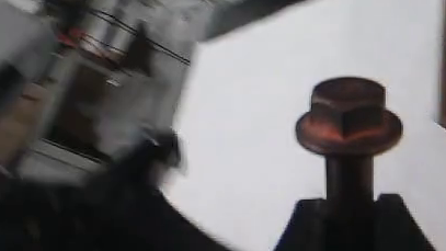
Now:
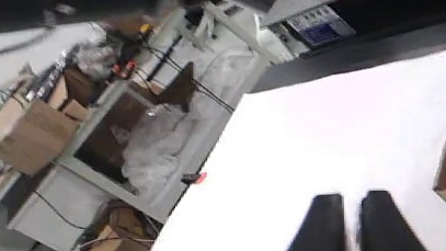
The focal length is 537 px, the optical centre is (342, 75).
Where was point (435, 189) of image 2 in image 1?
[438, 121]
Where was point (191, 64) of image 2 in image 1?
[141, 22]
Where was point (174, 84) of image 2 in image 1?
[131, 48]
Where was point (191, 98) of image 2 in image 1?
[150, 59]
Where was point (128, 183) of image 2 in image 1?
[109, 159]
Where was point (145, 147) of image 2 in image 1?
[116, 118]
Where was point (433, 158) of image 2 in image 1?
[421, 83]
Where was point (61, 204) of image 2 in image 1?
hidden
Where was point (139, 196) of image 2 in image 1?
hidden
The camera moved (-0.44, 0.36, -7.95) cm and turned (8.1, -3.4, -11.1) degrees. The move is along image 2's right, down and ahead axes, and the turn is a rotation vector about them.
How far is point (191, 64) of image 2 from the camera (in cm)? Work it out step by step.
Same point in image 1: (141, 22)
Lens distortion: small
With the camera's turn undone = (141, 22) rotated by (-8.1, 3.4, 11.1) degrees = (184, 64)
Parallax in x = 184 - 191 = -7 px, too small to triangulate
Depth by eye ≈ 302.9 cm
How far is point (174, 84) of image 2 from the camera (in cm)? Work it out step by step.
Same point in image 1: (131, 48)
Lens distortion: small
With the camera's turn undone = (131, 48) rotated by (-8.1, 3.4, 11.1) degrees = (169, 87)
Parallax in x = 169 - 174 = -5 px, too small to triangulate
Depth by eye ≈ 291.2 cm
